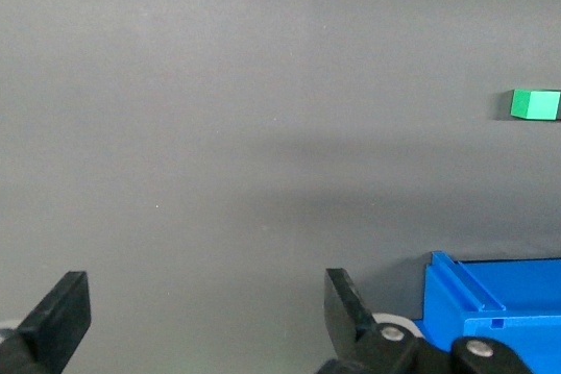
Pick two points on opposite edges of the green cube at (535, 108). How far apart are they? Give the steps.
Actual size ≈ 3.5 cm
Endpoints: (535, 119), (536, 90)
Apparent size = √((536 − 535)² + (119 − 90)²) = 29 px
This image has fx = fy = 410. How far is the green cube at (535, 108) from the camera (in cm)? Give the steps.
Depth = focal length × actual size / apparent size = 410 × 3.5 / 29 = 49.5 cm
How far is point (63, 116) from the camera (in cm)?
56.1
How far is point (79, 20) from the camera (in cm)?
53.0
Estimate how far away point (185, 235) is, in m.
0.597
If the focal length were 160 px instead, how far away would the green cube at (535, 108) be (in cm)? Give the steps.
Depth = focal length × actual size / apparent size = 160 × 3.5 / 29 = 19.3 cm
